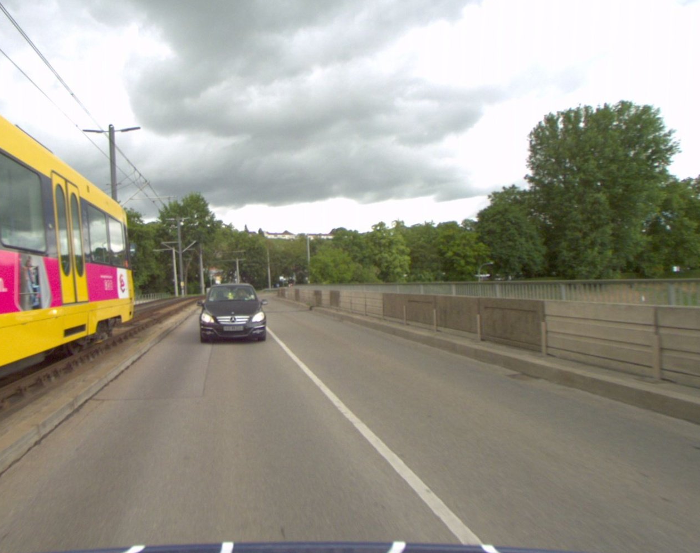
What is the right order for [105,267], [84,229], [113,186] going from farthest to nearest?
1. [113,186]
2. [105,267]
3. [84,229]

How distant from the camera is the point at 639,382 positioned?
7.26 metres

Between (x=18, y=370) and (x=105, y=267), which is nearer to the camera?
(x=18, y=370)

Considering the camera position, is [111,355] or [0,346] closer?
[0,346]

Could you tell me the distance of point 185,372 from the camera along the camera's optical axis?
9.25 meters

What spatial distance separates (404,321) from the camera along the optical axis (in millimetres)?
15311

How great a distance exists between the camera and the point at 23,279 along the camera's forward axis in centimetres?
549

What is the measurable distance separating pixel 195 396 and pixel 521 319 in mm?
5699

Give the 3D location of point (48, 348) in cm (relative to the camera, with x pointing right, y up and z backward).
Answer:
(-415, -98, -620)

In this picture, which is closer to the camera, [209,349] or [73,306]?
[73,306]

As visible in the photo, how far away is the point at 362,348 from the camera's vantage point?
43.6 feet

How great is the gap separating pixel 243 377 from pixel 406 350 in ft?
16.4

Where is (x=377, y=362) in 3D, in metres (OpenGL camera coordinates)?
(0.44, -1.81, -11.13)

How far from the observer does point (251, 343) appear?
47.1ft

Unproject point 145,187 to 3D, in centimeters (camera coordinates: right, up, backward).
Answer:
(-1029, 446, -2379)

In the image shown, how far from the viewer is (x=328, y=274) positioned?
75.0 metres

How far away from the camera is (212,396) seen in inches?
290

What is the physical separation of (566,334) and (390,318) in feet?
27.1

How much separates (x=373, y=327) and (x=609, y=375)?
9316 millimetres

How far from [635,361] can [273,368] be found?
19.2 feet

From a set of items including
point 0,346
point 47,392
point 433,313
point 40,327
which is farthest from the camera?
point 433,313

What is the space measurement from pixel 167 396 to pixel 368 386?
10.8 ft

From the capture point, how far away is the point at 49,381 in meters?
7.35
